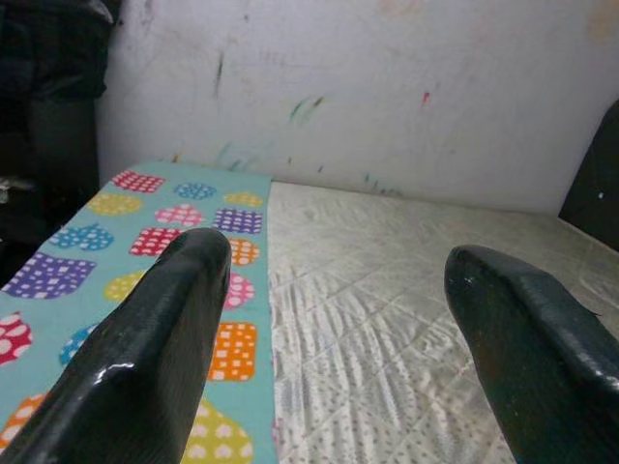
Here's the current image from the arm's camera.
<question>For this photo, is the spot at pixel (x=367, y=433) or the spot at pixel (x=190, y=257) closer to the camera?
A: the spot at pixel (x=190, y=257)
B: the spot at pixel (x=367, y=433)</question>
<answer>A</answer>
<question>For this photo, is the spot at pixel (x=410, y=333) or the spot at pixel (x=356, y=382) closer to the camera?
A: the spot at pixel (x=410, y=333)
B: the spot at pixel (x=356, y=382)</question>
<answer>B</answer>
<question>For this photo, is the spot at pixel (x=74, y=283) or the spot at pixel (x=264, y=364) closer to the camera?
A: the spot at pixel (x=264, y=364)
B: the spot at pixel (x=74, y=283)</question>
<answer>A</answer>
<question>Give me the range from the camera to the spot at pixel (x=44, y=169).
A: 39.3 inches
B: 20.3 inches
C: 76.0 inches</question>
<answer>A</answer>
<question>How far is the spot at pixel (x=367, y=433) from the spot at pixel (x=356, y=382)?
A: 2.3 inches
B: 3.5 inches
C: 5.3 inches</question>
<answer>B</answer>
